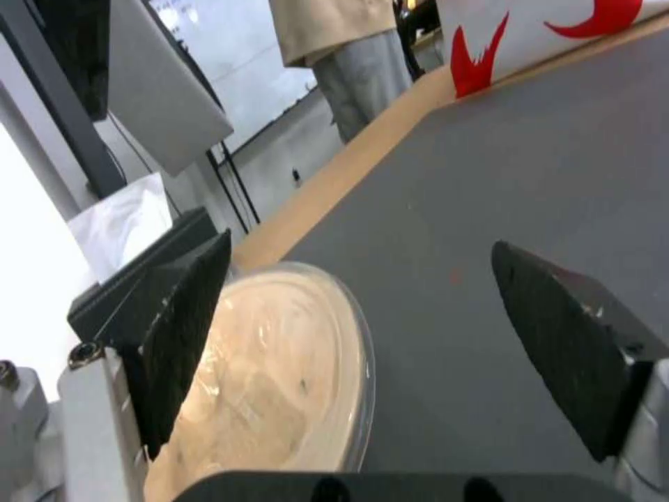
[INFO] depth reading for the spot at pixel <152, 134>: 163 cm.
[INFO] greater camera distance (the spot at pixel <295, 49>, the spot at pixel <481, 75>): The spot at pixel <295, 49>.
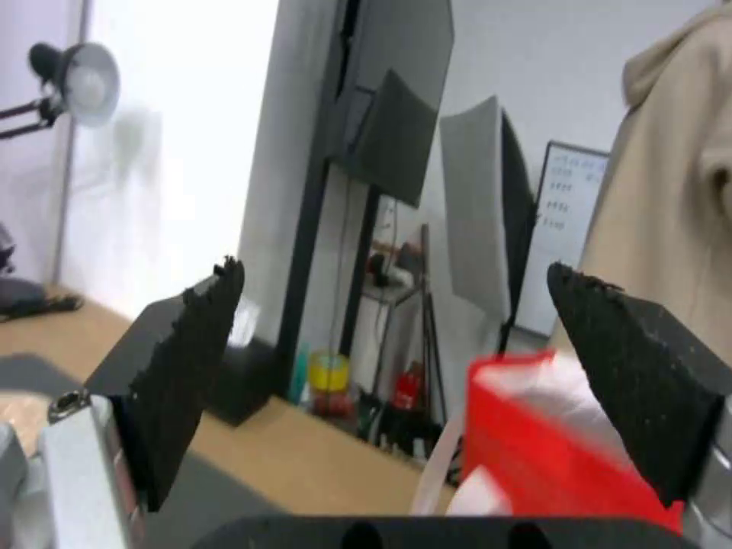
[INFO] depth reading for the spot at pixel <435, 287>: 290 cm.
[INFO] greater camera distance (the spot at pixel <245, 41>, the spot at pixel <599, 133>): The spot at pixel <599, 133>.
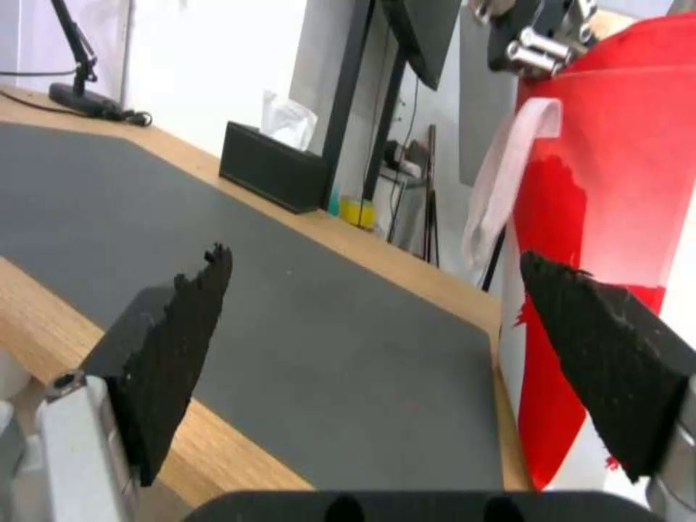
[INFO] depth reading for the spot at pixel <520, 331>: 32 cm.
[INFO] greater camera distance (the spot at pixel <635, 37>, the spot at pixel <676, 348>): The spot at pixel <635, 37>.
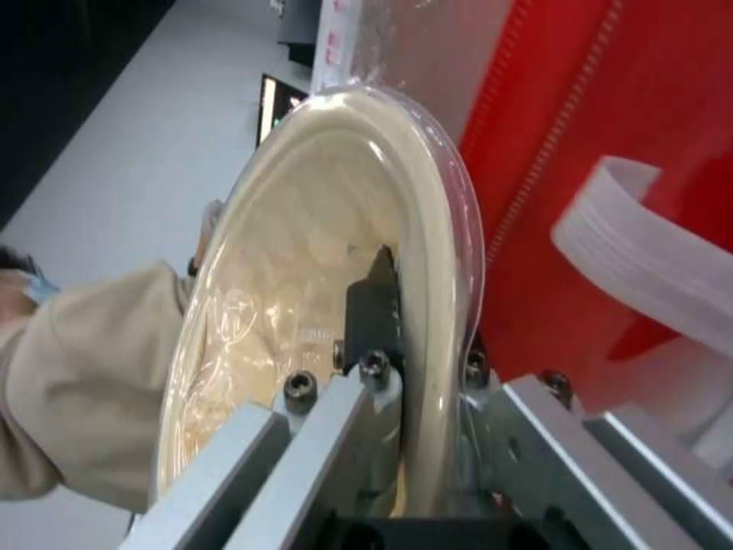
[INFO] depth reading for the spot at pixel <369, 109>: 13 cm.
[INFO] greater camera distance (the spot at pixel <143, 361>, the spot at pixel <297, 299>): The spot at pixel <143, 361>.
